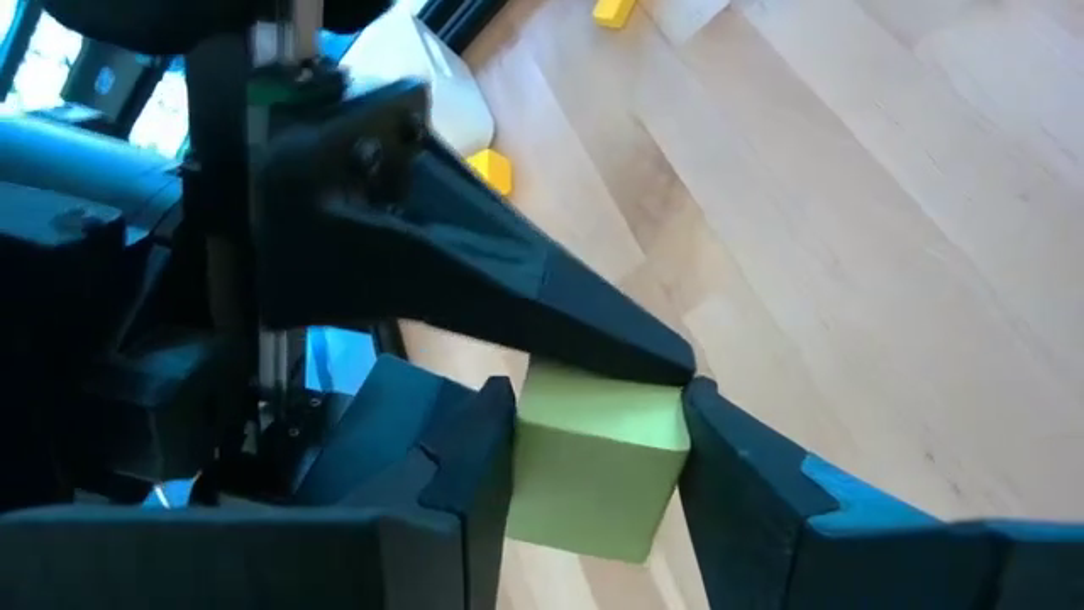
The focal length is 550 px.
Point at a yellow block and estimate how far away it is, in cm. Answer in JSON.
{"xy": [498, 163], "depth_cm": 46.6}
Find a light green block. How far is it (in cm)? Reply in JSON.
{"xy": [600, 451], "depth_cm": 9.3}
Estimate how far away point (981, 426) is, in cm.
25.2
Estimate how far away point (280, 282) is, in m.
0.087
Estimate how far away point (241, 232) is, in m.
0.097
